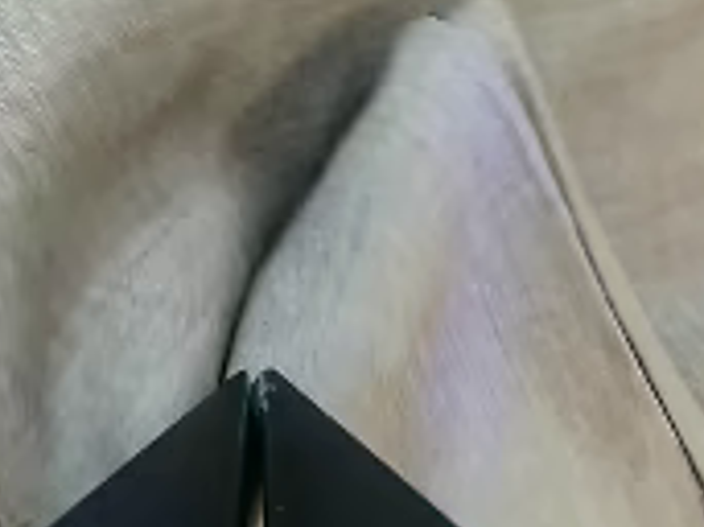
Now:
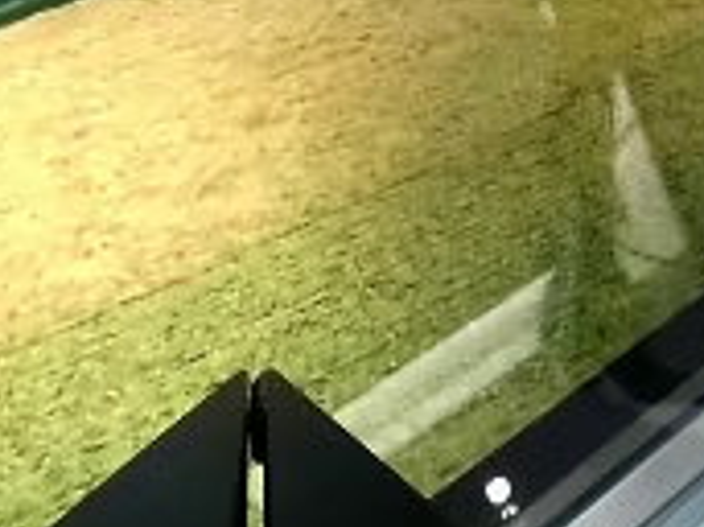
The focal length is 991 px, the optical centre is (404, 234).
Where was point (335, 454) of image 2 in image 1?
on the gripper
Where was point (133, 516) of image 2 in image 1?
on the gripper
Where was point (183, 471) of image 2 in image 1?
on the gripper
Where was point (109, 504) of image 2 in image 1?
on the gripper
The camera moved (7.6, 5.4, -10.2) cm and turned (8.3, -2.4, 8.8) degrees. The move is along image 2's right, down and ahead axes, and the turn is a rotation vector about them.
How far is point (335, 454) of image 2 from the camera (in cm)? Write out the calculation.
Same point in image 1: it moves with the camera, so can't triangulate
Depth by eye ≈ 12.7 cm
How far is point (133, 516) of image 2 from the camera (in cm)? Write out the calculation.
Same point in image 1: it moves with the camera, so can't triangulate
Depth by eye ≈ 10.8 cm
